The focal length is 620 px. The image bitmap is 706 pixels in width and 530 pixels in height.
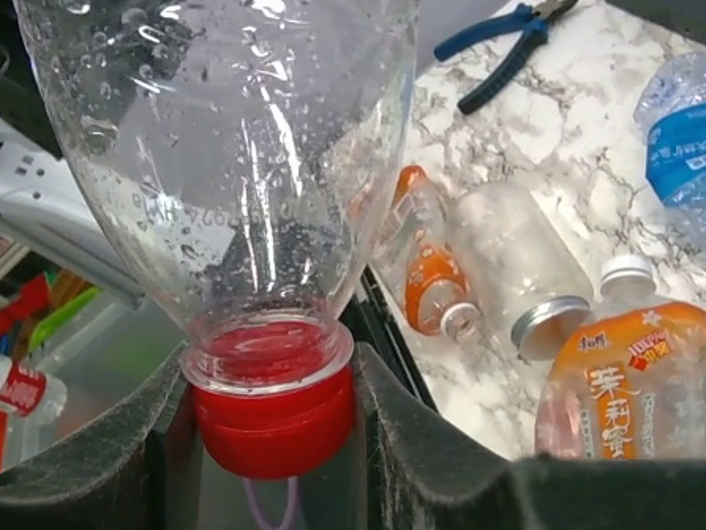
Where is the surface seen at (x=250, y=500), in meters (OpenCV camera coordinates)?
(-0.090, 0.207, 0.534)

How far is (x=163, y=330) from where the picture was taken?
750mm

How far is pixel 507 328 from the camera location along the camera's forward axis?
43.6 centimetres

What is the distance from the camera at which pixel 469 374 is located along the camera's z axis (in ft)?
1.568

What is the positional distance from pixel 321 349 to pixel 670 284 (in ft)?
1.231

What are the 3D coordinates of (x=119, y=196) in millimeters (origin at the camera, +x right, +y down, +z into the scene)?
(-37, -11, 96)

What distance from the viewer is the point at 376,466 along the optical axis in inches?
3.80

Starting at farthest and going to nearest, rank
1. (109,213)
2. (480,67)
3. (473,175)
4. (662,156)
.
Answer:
1. (480,67)
2. (473,175)
3. (662,156)
4. (109,213)

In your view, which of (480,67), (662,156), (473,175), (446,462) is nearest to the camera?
(446,462)

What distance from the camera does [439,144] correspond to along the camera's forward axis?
62.5 cm

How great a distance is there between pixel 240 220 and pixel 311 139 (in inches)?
0.66

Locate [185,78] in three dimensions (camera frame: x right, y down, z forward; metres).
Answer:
(-0.024, -0.027, 0.087)

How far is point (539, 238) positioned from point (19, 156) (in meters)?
0.403

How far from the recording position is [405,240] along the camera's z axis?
1.700 feet

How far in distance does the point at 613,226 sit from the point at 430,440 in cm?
42.8

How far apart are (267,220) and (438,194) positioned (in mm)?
496

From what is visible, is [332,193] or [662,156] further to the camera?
[662,156]

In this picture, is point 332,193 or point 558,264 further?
point 558,264

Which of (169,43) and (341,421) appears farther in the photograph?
(341,421)

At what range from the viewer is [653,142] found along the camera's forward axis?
17.18 inches

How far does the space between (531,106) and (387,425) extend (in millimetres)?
537

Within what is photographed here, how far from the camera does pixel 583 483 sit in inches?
1.35

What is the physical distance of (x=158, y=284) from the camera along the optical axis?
0.106 m
